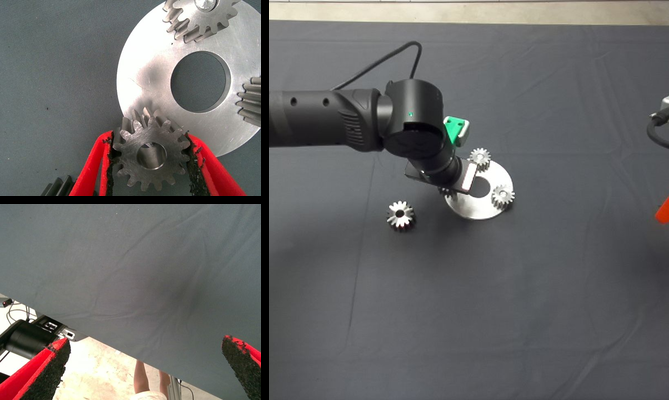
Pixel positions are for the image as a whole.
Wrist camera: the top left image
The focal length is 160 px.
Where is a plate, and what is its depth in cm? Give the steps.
Position in the image: (151, 86)
Edge pixels: (117, 78), (250, 78)
Span in pixels = 250 - 117 = 133 px
True span ≈ 11.0 cm
Distance from the camera = focal length × true span / span in pixels = 160 × 11.0 / 133 = 13.2 cm
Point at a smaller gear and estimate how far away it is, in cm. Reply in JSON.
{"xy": [151, 156], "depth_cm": 8.9}
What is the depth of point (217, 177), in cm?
6.5
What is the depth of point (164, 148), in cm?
8.1
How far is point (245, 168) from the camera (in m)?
0.155
